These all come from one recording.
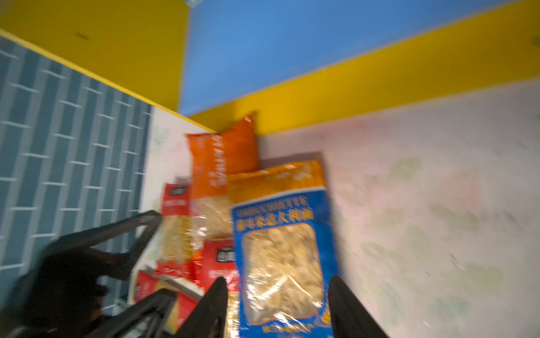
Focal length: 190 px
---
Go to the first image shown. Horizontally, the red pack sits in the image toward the left.
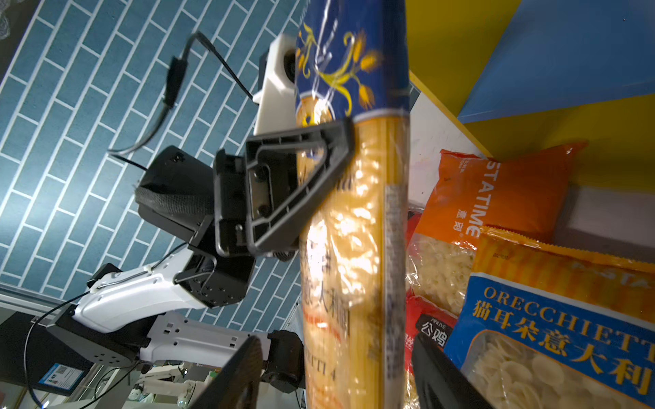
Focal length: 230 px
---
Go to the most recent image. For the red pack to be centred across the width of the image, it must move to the left.
